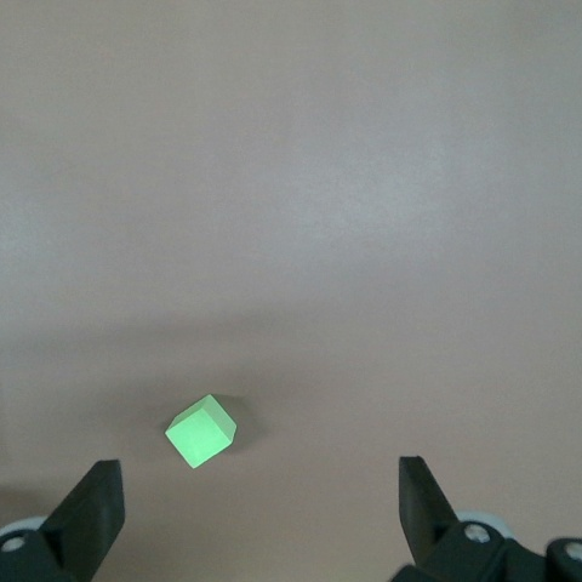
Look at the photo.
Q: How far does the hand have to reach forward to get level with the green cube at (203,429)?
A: 40.2 centimetres
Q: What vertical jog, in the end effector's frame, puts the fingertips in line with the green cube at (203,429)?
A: down by 15.7 centimetres
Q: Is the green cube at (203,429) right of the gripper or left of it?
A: left
